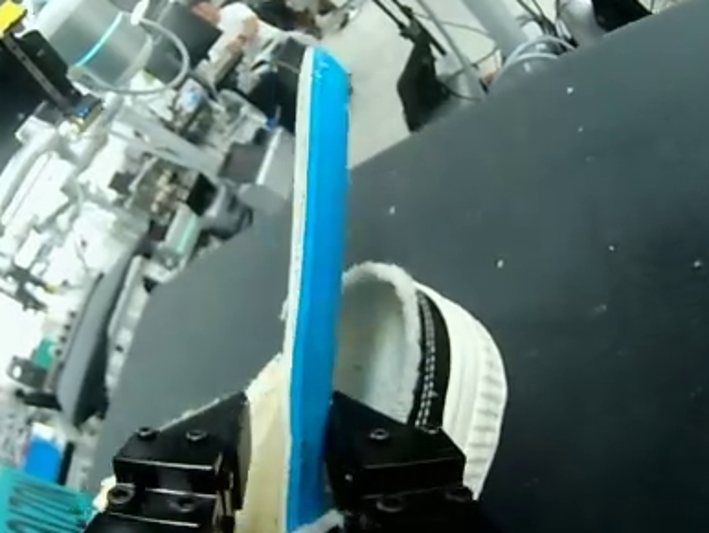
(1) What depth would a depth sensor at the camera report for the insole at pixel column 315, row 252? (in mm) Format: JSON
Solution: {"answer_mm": 90}
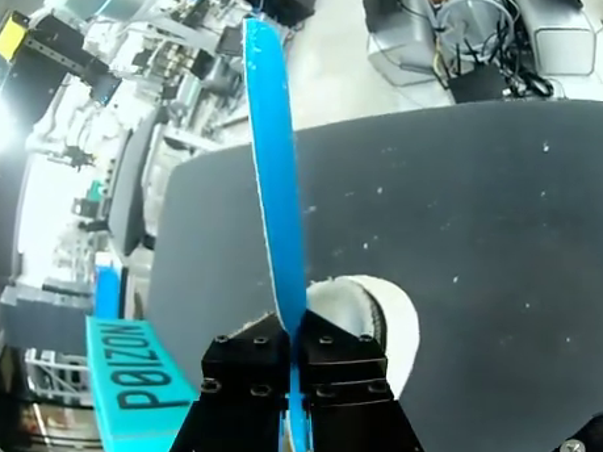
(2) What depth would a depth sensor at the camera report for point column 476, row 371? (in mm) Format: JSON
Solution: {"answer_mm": 126}
